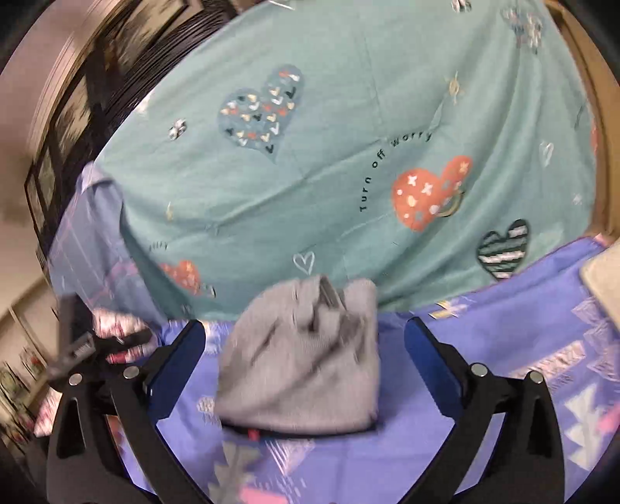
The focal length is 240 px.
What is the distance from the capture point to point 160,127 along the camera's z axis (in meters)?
0.377

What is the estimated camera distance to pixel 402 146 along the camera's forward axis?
323mm

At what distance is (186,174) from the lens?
0.415m

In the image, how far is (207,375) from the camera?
48.0cm

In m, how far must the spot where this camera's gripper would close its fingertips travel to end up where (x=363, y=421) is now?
0.186

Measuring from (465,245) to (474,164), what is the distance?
154 millimetres

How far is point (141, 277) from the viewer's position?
1.724 feet

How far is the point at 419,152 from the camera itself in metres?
0.319

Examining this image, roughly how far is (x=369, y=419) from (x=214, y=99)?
1.752ft

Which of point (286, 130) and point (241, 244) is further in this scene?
point (241, 244)

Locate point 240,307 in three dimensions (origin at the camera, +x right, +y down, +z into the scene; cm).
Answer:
(-16.7, 13.5, 57.0)

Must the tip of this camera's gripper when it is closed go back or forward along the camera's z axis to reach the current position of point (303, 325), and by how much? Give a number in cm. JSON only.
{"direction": "forward", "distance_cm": 15.3}

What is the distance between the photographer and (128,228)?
1.660 ft

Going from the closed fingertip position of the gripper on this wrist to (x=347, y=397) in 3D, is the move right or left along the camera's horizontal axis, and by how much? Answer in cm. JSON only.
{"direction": "right", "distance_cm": 4.4}

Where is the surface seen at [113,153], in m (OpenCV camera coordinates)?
(-0.498, -0.257, 0.422)

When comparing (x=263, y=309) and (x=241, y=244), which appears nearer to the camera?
(x=263, y=309)

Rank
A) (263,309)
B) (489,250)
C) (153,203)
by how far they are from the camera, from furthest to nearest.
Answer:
1. (153,203)
2. (489,250)
3. (263,309)

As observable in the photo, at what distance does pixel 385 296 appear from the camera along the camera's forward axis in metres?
0.444

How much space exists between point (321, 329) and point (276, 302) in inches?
2.86

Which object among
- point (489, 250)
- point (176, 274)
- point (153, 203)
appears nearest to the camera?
point (489, 250)

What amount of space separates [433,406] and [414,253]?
0.263 meters

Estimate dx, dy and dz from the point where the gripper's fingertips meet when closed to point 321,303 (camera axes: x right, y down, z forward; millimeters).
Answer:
(17, 28, 174)

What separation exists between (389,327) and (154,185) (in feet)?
1.884

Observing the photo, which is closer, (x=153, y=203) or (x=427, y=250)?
(x=427, y=250)

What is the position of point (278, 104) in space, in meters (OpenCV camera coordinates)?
(-0.046, -0.238, 0.329)

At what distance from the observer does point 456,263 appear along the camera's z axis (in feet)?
1.314

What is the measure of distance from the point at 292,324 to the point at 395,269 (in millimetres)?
229
